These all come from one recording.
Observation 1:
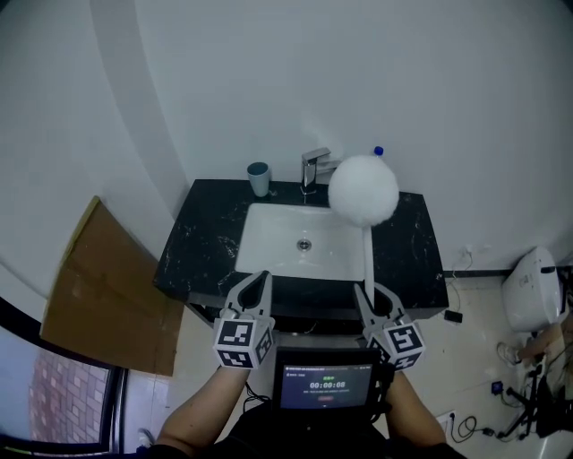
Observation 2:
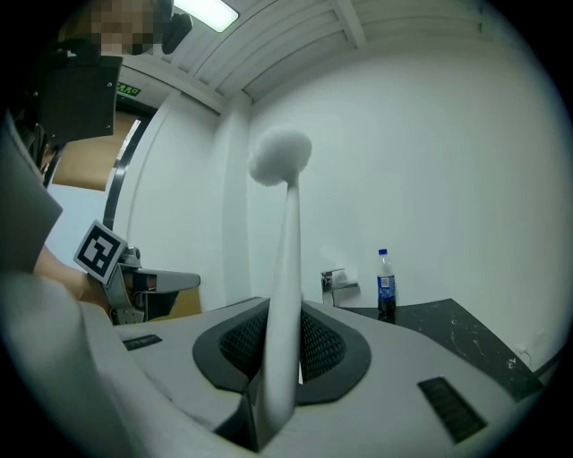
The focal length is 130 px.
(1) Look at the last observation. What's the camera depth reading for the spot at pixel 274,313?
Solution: Looks like 0.089 m.
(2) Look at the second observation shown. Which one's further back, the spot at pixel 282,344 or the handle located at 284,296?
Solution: It would be the handle located at 284,296.
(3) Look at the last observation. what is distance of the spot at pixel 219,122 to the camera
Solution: Looks like 1.293 m.
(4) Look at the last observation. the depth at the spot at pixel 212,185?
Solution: I'd say 1.036 m.
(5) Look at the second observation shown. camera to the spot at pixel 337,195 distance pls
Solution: Maybe 0.649 m.
